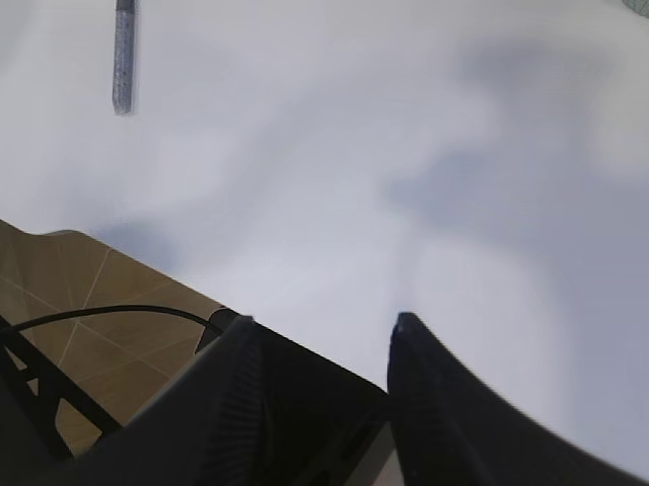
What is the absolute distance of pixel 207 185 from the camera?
1.433ft

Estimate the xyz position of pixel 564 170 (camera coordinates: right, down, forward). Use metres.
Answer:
(0.170, -0.038, 0.360)

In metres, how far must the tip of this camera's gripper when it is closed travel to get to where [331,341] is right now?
0.279

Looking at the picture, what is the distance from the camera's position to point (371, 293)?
38.8 cm

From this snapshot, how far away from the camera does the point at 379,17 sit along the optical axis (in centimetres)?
41.0

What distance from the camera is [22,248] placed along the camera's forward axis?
147.9 cm

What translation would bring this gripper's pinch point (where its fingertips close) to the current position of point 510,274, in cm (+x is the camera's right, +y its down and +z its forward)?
(13.4, 1.1, 24.0)

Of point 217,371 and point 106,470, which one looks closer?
point 106,470

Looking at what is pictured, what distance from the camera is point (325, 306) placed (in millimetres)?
396

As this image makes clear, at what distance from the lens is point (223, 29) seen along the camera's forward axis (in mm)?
449

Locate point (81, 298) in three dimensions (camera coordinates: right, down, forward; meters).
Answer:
(-0.686, 0.207, 1.403)

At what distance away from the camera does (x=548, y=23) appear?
1.226ft

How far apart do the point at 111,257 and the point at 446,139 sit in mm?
1225

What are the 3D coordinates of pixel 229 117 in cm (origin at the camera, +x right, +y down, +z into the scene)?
(-8.5, -9.3, 43.8)

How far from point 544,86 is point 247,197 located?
0.247m

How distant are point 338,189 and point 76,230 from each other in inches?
10.01

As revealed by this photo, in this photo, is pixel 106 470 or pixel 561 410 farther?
pixel 561 410

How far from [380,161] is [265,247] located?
0.119 meters

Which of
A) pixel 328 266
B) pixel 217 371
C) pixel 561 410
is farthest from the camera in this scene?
pixel 328 266

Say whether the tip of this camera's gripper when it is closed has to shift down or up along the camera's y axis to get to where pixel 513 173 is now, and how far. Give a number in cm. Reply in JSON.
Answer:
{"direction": "up", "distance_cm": 6.3}

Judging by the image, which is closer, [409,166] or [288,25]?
[409,166]

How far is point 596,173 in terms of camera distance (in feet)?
1.160

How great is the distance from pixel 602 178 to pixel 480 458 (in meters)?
0.342

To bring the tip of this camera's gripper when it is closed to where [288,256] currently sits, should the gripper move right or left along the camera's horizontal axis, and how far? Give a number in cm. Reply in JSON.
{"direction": "left", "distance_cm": 3.0}

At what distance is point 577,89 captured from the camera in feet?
1.190

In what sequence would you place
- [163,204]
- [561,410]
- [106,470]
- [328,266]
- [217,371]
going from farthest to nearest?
[163,204]
[328,266]
[561,410]
[217,371]
[106,470]

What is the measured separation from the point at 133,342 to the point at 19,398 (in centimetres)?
87.0
